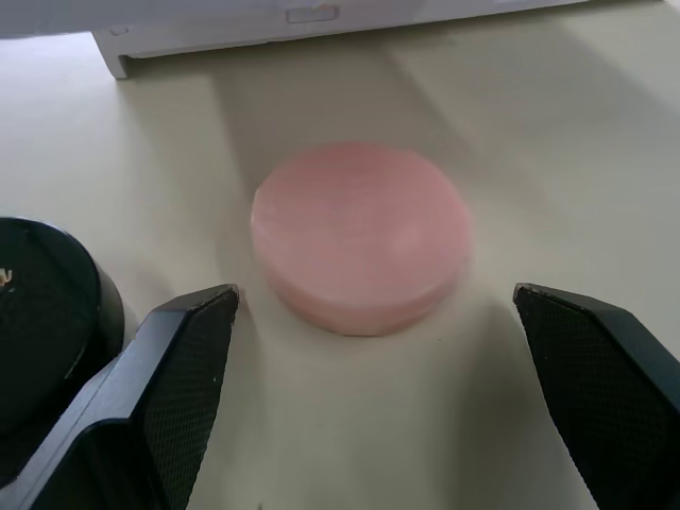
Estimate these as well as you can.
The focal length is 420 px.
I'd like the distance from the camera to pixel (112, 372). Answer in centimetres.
6.2 cm.

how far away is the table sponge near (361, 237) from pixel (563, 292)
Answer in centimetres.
4.6 cm.

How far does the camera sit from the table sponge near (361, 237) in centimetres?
10.3 cm.

